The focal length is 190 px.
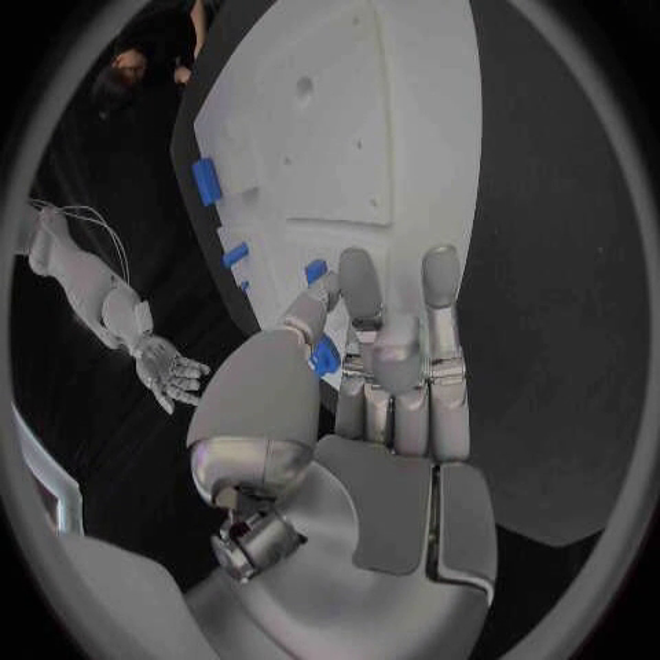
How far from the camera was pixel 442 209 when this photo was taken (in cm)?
9.0

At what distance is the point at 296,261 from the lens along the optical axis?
0.197 m

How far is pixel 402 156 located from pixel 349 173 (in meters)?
0.036

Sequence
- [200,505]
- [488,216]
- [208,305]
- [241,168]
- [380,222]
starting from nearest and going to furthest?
[488,216]
[380,222]
[241,168]
[200,505]
[208,305]

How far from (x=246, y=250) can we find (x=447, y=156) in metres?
0.246

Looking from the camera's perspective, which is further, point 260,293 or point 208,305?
point 208,305

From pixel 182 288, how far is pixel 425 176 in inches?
49.57

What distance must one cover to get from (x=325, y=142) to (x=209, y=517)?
0.911 meters

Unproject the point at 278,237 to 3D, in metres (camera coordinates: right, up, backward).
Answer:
(-0.063, 0.087, -0.201)

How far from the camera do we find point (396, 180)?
0.321 feet

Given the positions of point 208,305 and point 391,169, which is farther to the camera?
point 208,305

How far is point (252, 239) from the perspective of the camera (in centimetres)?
22.2

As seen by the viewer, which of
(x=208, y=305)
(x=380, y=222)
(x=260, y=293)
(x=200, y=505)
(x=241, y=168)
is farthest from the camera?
(x=208, y=305)

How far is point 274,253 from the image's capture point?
0.737 ft

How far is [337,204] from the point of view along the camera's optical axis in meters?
0.127

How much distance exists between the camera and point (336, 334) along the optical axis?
22.7 centimetres

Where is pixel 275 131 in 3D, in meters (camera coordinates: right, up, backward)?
(-0.050, 0.139, -0.123)

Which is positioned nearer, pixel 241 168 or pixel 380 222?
pixel 380 222

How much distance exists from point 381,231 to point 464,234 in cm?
5.6

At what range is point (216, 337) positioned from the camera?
110.0cm

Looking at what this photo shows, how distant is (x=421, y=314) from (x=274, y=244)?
0.176 meters

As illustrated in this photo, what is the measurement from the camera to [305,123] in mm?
104

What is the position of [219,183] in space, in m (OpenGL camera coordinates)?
(-0.178, 0.185, -0.227)
